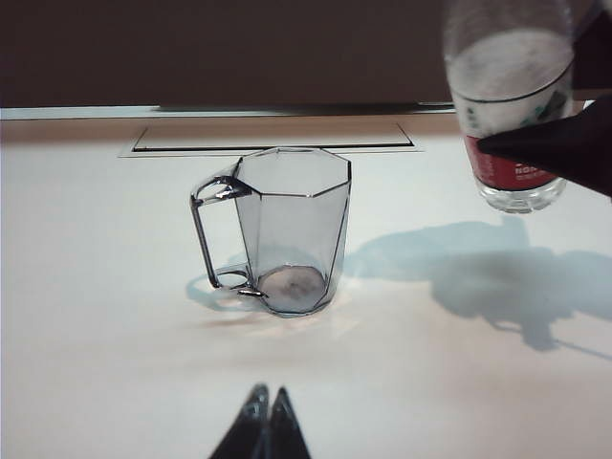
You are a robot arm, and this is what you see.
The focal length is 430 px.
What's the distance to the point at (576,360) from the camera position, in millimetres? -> 287mm, roughly.
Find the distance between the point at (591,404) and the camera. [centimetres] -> Approximately 26cm.
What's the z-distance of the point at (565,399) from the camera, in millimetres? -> 261mm from the camera.
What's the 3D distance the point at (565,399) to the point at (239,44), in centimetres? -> About 57cm apart.
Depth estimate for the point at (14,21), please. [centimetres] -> 58cm or so.
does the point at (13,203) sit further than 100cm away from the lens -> No
